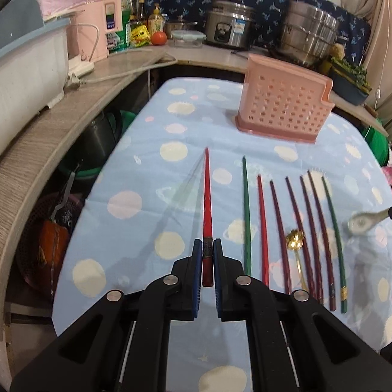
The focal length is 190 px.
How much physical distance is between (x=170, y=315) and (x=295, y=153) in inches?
13.64

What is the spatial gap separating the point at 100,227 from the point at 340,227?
356mm

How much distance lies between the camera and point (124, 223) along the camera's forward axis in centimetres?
22.1

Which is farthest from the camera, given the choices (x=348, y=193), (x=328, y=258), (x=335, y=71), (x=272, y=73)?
(x=335, y=71)

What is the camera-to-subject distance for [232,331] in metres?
0.158

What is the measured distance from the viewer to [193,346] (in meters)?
0.147

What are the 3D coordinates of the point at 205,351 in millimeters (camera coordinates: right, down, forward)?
(6, 163, 143)

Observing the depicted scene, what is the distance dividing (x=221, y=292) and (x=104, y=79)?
0.448m

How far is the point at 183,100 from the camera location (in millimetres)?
398

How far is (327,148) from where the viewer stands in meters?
0.335

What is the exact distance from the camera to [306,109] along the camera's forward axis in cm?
27.3

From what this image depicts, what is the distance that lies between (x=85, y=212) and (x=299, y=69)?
0.445 m

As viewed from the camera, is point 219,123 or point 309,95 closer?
point 309,95

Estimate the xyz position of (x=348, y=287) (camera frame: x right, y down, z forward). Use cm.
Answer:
(21.9, 13.5, 17.4)

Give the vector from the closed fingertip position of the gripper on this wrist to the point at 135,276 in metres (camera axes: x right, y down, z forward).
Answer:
(-0.076, 0.055, 0.057)

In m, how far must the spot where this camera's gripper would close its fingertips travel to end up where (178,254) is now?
0.086

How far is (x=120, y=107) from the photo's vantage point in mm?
621

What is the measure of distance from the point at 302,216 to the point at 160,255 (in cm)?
20.3

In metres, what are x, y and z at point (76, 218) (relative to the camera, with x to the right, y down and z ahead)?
(-0.336, 0.062, 0.439)

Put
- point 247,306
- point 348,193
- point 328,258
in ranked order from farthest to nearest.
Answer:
point 348,193
point 328,258
point 247,306

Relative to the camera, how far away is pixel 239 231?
224 mm

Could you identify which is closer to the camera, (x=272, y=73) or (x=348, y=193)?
(x=272, y=73)

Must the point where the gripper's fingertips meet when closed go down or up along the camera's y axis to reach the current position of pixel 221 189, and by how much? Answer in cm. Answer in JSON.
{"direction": "up", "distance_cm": 4.3}

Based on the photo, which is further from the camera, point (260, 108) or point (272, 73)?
point (260, 108)

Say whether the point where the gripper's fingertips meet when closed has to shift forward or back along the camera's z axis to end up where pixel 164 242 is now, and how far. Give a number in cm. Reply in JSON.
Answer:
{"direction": "forward", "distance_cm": 8.1}

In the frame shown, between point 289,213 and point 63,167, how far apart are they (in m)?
0.592

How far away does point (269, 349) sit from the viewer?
36mm
